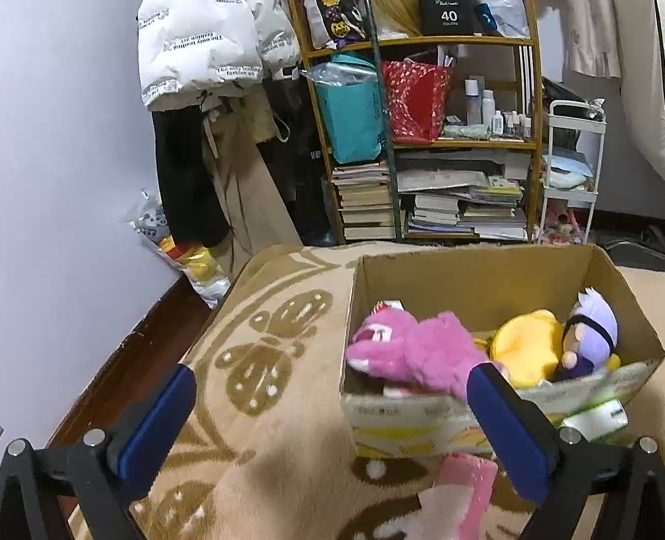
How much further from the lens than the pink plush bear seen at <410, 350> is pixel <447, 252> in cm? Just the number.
9.1

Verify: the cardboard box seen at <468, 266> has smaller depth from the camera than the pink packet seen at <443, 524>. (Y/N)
N

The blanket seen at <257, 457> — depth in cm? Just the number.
26.1

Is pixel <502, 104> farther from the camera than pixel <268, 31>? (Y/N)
Y

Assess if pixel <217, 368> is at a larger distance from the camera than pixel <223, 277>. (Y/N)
N

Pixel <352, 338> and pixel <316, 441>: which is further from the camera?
pixel <316, 441>

